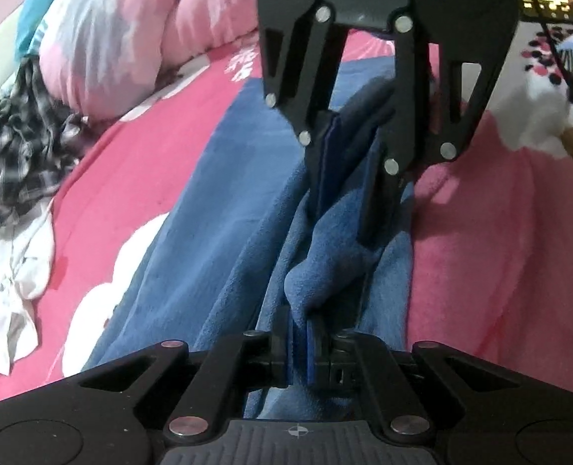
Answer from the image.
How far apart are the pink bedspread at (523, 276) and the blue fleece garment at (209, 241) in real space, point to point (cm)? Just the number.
19.6
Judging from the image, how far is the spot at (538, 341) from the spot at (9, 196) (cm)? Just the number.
66.8
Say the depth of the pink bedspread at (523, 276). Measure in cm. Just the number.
16.2
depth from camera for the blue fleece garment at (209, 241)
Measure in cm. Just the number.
25.5
